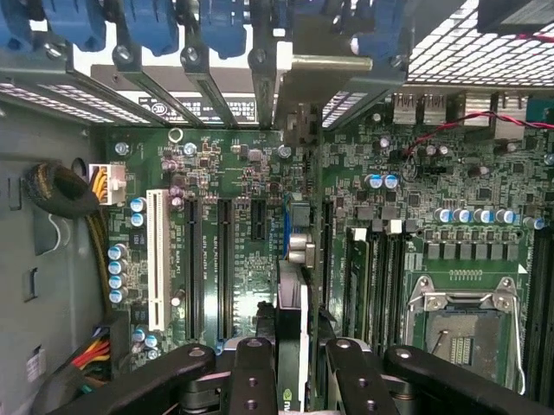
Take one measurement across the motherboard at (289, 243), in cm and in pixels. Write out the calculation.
Actual span ≈ 27.2 cm
Endpoints: (110, 234), (531, 257)
Span in the image = √((531 − 110)² + (257 − 234)²) = 422 px
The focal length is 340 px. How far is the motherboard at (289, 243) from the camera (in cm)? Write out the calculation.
Depth = focal length × actual span / span in the image = 340 × 27.2 / 422 = 21.9 cm
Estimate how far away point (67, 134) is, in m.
0.179
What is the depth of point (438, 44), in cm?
12.3
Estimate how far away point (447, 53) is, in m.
0.132
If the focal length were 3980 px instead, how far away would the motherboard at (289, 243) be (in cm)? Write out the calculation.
Depth = focal length × actual span / span in the image = 3980 × 27.2 / 422 = 256.5 cm
